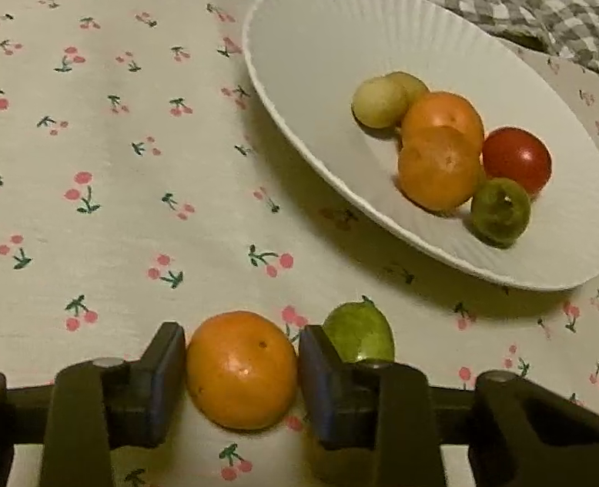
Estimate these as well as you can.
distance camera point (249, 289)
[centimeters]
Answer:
20.5 centimeters.
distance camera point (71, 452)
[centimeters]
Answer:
7.2 centimeters.
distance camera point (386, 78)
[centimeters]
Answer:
27.1 centimeters.
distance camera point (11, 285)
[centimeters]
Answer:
17.1 centimeters.
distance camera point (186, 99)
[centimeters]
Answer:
25.6 centimeters.
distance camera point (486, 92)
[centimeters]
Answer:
32.3 centimeters.
